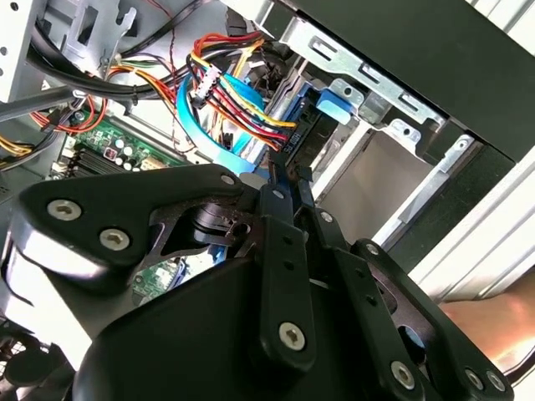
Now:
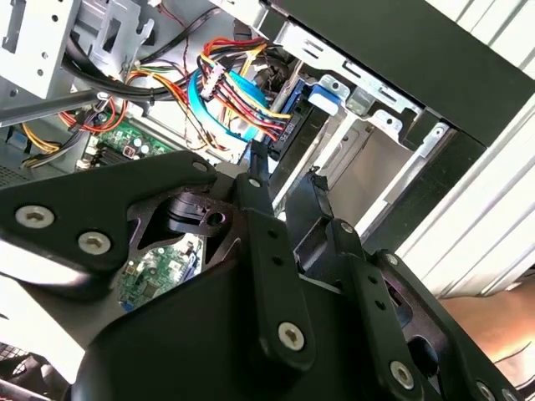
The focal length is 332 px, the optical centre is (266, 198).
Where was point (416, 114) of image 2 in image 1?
[439, 125]
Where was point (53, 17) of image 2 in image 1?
[13, 4]
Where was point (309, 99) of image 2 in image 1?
[318, 106]
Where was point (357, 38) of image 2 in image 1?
[377, 38]
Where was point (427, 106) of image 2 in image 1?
[452, 116]
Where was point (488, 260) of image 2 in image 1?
[486, 263]
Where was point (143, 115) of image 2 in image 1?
[125, 114]
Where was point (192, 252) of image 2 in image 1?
[181, 260]
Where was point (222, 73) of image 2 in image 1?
[217, 77]
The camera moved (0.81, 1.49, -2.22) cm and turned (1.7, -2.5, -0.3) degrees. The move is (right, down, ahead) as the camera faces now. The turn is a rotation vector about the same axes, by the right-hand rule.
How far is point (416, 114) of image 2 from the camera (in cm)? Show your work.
In image 1: (439, 125)
Lens distortion: small
Without the rotation = (439, 125) rotated by (-1.7, 2.5, 0.3) degrees = (457, 135)
Disparity in x = 457 − 416 = 41 px
Pixels from centre = 457 − 266 = 191 px
Depth = (focal length × move right − pixels from centre × move ahead) ÷ disparity = (332 × 0.81 − 191 × (-2.22)) ÷ 41 = (268.92 − (-424.02)) ÷ 41 = 692.94 ÷ 41 = 16.9 cm
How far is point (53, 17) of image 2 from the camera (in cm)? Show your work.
In image 1: (13, 4)
Lens distortion: small
Without the rotation = (13, 4) rotated by (-1.7, 2.5, 0.3) degrees = (40, 21)
Disparity in x = 40 − 53 = -13 px
Pixels from centre = 40 − 266 = -226 px
Depth = (focal length × move right − pixels from centre × move ahead) ÷ disparity = (332 × 0.81 − (-226) × (-2.22)) ÷ (-13) = (268.92 − 501.72) ÷ (-13) = -232.8 ÷ (-13) = 17.9 cm
